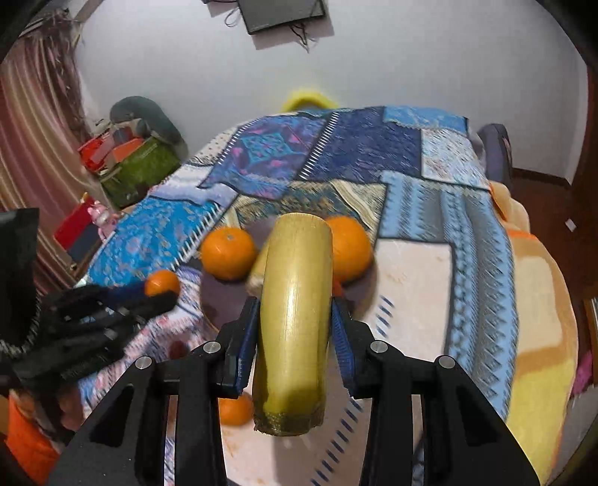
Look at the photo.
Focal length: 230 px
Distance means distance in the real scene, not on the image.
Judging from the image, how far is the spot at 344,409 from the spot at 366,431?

Approx. 2.8 cm

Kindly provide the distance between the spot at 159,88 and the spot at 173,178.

Approx. 121.3 cm

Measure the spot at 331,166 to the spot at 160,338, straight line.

Approx. 36.9 cm

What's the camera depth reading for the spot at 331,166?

Approx. 38.0 cm

